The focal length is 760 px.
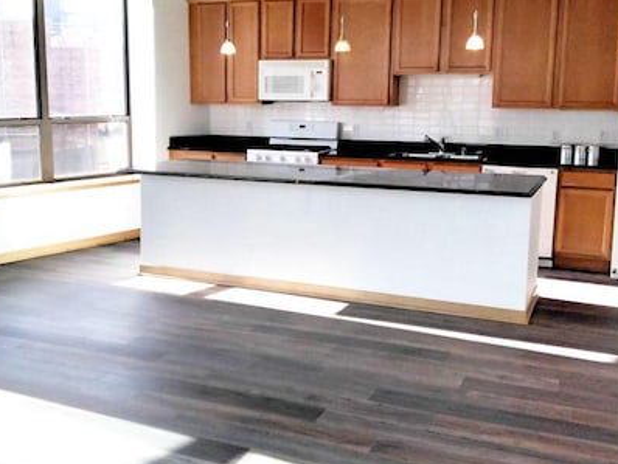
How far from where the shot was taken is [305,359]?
14.2 ft

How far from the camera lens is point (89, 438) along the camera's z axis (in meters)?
3.28

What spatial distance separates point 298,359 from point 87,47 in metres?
4.43

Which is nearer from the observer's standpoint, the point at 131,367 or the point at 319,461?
the point at 319,461

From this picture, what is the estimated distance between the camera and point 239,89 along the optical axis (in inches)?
310

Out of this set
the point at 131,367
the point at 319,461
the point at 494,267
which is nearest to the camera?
the point at 319,461

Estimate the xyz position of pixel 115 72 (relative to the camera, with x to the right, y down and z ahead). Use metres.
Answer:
(-1.97, -1.63, 7.62)

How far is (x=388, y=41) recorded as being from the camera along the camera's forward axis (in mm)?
7133

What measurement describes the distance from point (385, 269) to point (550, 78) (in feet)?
8.33

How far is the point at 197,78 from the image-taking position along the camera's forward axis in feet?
26.3

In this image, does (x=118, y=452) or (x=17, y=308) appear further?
(x=17, y=308)

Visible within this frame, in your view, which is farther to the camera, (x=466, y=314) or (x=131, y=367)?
(x=466, y=314)

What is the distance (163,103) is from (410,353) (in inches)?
173

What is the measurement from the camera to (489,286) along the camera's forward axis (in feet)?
16.7

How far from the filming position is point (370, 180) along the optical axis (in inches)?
212

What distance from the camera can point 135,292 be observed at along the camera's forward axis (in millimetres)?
5604

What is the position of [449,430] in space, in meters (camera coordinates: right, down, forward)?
(0.62, 0.88, 3.49)

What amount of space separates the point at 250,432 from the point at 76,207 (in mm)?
4223

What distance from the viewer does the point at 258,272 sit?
228 inches

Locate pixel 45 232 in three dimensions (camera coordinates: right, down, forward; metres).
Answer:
(-2.38, 0.00, 6.76)

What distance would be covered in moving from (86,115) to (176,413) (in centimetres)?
454

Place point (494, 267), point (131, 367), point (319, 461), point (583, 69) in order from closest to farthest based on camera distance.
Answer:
point (319, 461) < point (131, 367) < point (494, 267) < point (583, 69)

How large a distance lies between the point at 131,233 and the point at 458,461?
16.5 ft
